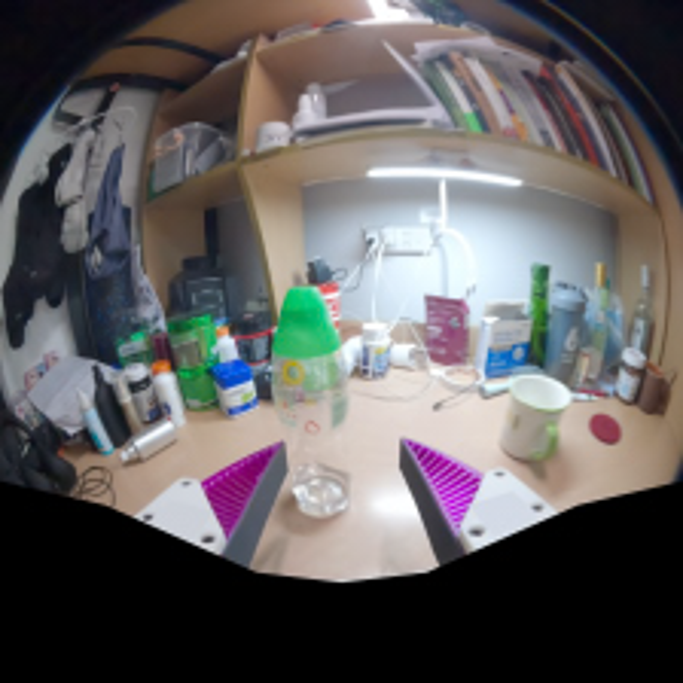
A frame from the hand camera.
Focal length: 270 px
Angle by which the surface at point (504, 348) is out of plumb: 1 degree
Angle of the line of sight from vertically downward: 72 degrees
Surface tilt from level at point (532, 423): 87 degrees
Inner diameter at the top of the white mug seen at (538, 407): 8.8 cm
